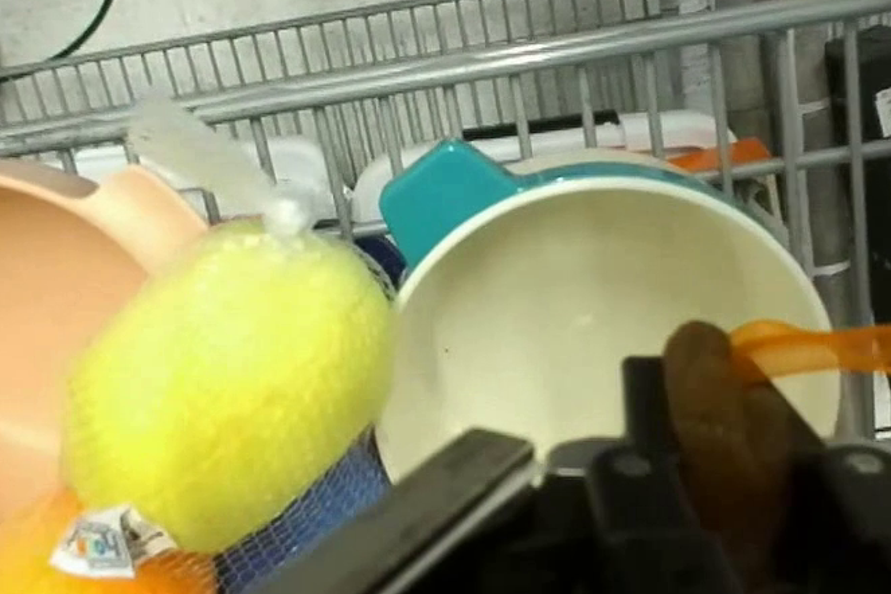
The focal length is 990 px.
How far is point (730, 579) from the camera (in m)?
0.097
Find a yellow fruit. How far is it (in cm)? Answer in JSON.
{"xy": [233, 375], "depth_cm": 21.3}
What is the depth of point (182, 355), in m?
0.213
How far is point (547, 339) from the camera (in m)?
0.295
